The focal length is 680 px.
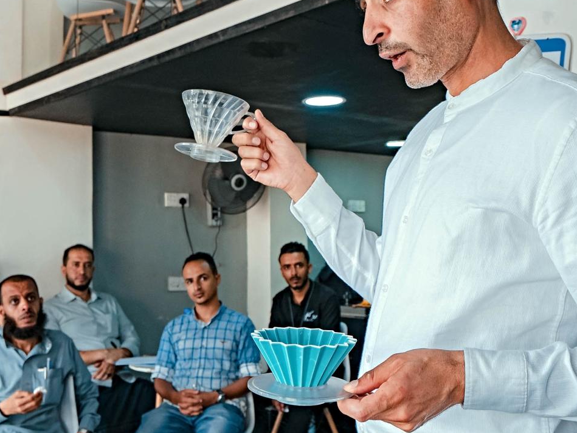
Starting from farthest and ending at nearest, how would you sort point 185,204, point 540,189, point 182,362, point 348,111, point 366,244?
1. point 185,204
2. point 348,111
3. point 182,362
4. point 366,244
5. point 540,189

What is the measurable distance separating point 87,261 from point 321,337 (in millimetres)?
3806

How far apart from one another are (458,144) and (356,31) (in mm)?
1985

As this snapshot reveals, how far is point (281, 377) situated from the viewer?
1.10 meters

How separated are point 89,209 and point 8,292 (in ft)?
6.13

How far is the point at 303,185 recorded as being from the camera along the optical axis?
51.7 inches

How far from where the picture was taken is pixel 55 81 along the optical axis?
4283 millimetres

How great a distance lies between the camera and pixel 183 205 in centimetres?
585

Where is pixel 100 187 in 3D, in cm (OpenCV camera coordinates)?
(-152, -24, 547)

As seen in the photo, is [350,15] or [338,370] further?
[338,370]

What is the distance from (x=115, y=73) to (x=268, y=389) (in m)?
3.09

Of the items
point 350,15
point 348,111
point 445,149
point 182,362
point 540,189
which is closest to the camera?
point 540,189

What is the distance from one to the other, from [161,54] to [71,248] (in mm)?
1872

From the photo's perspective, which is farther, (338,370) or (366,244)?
(338,370)

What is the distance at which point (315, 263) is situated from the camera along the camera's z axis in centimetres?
686

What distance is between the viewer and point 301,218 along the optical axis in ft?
4.30

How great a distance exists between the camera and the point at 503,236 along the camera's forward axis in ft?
3.11

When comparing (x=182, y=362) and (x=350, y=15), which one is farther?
(x=182, y=362)

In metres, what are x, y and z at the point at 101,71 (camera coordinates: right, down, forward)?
(-1.06, -0.83, 3.87)

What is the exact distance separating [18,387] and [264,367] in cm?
165

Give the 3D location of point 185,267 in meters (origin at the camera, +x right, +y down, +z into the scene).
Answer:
(-0.60, 0.30, 3.93)

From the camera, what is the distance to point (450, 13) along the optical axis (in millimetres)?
1038

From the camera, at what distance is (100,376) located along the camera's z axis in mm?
4199
